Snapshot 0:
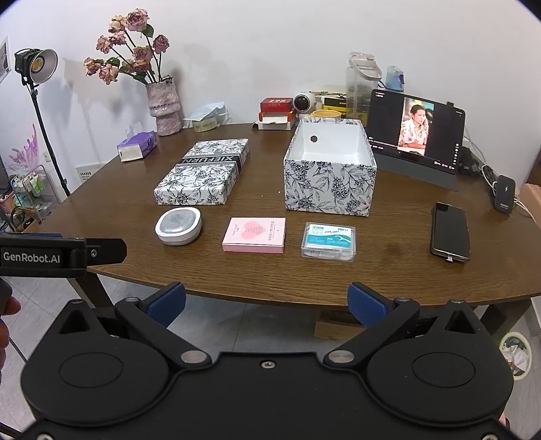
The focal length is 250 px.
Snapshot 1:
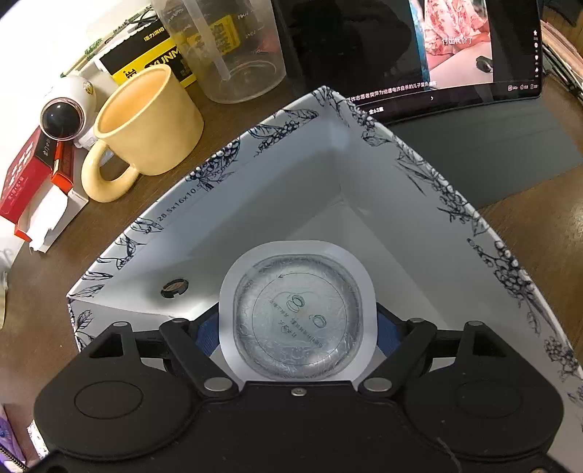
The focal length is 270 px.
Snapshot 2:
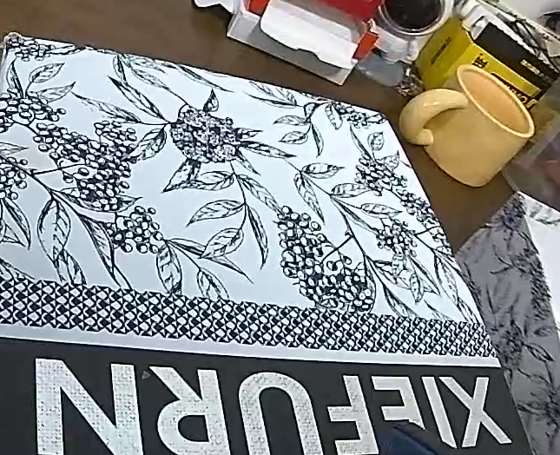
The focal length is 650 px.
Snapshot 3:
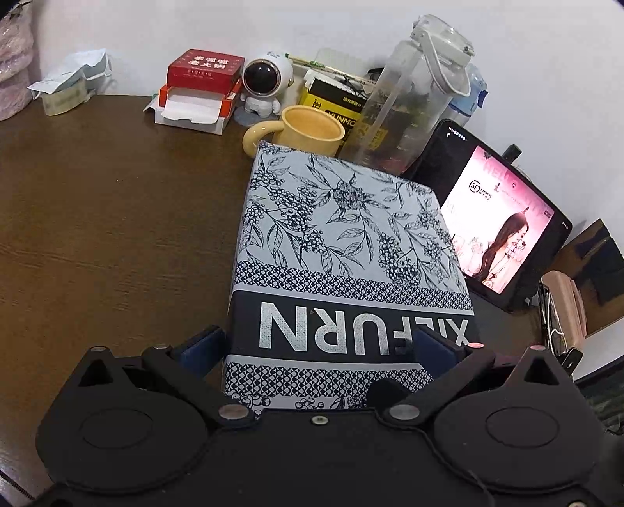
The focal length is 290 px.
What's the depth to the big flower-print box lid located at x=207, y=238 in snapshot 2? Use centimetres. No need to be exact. 17
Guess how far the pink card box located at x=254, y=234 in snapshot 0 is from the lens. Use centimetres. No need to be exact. 39
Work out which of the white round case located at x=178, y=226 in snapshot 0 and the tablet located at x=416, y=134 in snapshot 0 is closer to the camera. white round case
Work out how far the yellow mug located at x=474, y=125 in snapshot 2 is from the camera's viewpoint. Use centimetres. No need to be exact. 56
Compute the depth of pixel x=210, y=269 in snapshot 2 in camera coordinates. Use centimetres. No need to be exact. 16
